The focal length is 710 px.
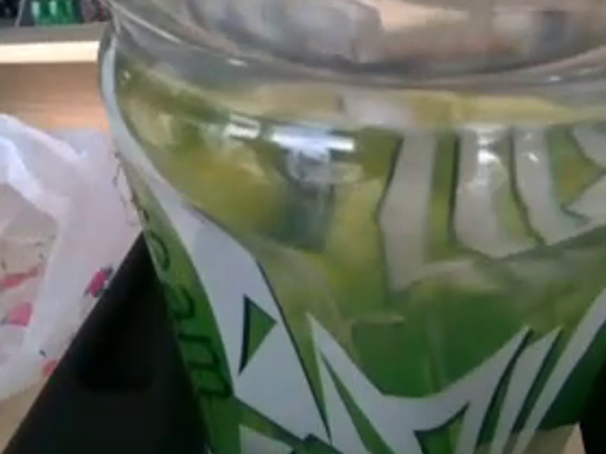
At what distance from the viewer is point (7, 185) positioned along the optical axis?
22.86 inches

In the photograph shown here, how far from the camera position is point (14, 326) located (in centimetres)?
53.8

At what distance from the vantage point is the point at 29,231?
647 millimetres

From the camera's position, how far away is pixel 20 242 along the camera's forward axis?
0.65 m

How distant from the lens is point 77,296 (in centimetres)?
44.4

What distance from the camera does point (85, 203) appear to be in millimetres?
495
